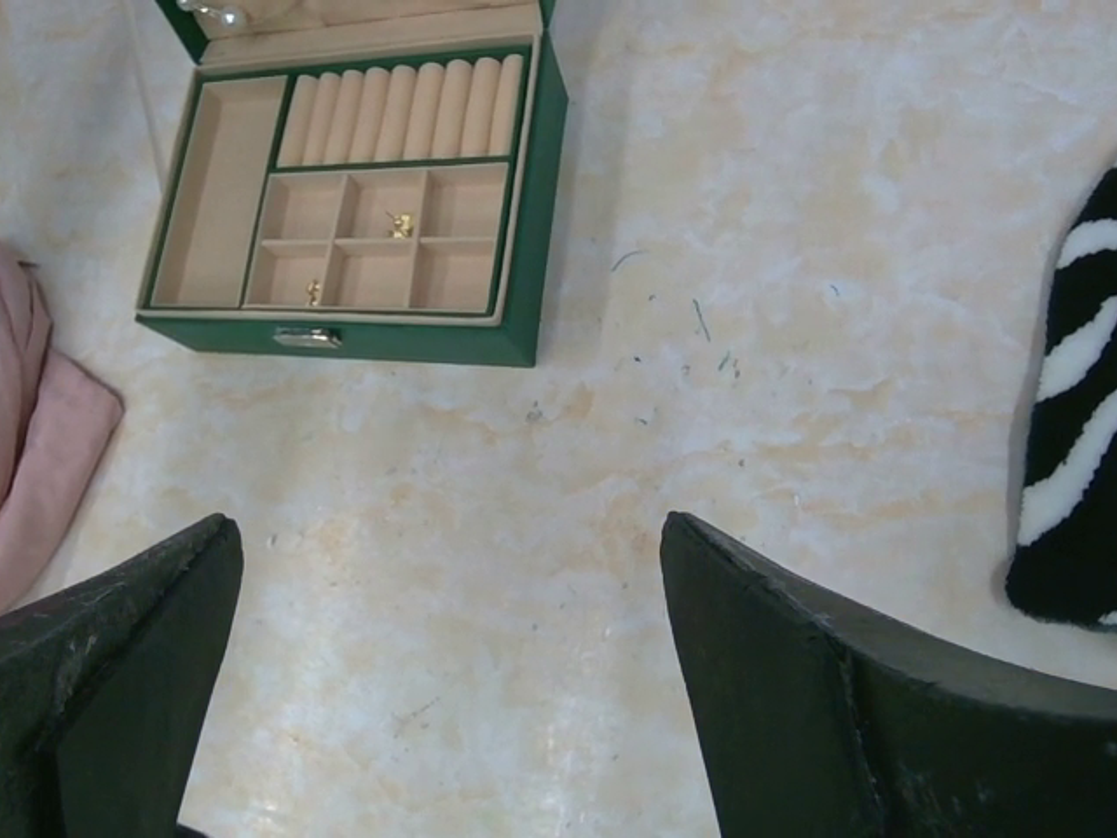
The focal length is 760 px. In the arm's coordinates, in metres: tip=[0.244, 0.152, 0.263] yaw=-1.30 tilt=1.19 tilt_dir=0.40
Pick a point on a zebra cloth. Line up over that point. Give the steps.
Zebra cloth: pixel (1109, 575)
Where the gripper would land: (613, 606)
Offset right in the image ~ 0.194 m
Offset up in the image ~ 0.005 m
Image right, in the arm's axes = (cos(yaw), sin(yaw)) = (cos(-1.30), sin(-1.30)) = (0.267, -0.964)
Image up, in the arm's axes = (-sin(yaw), cos(yaw)) = (0.964, 0.267)
Move = offset right * image right + offset up * image up = 0.194 * (0.267, -0.964) + 0.005 * (0.964, 0.267) = (0.057, -0.186) m
New position = tip + move = (0.244, 0.152) + (0.057, -0.186) = (0.301, -0.034) m
Distance to move = sqrt(0.057**2 + (-0.186)**2) = 0.195 m
Lined up before moving (within 0.02 m)? 0.195 >= 0.02, so no
